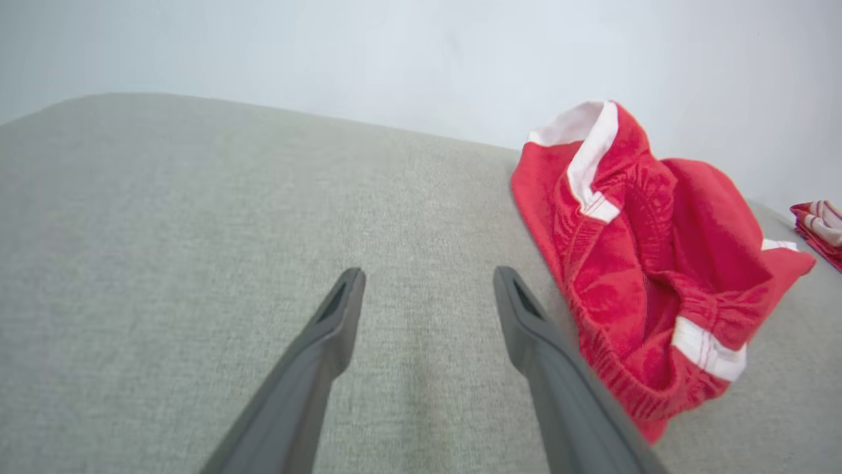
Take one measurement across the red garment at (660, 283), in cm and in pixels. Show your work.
Actual span ≈ 20.0 cm
Endpoints: (522, 153), (745, 363)
Span in pixels = √((745 - 522)² + (363 - 153)²) = 306 px
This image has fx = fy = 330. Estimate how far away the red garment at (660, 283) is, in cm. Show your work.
Depth = focal length · actual span / span in pixels = 330 · 20.0 / 306 = 21.6 cm
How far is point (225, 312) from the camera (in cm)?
15.0
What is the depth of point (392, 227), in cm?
21.6
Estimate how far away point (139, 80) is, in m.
0.51
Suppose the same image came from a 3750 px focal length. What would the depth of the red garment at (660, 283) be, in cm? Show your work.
Depth = focal length · actual span / span in pixels = 3750 · 20.0 / 306 = 245.1 cm
